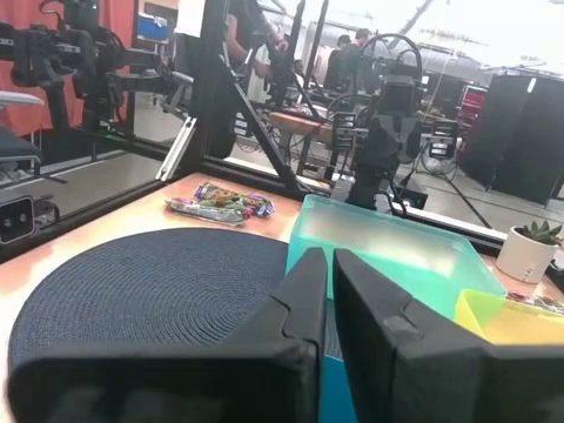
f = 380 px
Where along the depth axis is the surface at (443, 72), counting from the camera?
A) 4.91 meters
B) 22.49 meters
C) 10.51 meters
A

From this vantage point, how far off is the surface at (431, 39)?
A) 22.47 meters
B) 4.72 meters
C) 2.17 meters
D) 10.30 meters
B

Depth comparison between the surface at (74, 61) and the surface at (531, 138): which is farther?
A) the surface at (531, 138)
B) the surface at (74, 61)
A

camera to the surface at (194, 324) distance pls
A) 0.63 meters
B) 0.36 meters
B

